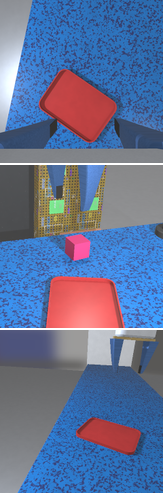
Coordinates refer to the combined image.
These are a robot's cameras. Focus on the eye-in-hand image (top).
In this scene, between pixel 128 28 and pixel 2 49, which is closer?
pixel 128 28

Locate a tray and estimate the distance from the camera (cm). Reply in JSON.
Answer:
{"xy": [77, 105], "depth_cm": 34.6}

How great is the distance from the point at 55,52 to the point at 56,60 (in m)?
0.022

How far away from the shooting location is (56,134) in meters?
0.357

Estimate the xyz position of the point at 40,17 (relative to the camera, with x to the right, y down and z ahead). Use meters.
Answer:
(-0.117, -0.184, 0.360)

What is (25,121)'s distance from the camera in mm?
367

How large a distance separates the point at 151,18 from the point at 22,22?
105.7 cm

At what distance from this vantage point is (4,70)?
1.088 metres

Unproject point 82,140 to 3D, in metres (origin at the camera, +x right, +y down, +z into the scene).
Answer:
(0.004, 0.167, 0.348)

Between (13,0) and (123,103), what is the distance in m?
1.253

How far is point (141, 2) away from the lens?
1.073ft

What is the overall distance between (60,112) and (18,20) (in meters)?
1.047

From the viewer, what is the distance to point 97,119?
0.340 m

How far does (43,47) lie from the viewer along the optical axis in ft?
1.180

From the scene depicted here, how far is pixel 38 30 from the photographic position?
1.185 ft

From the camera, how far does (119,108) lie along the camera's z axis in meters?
0.335
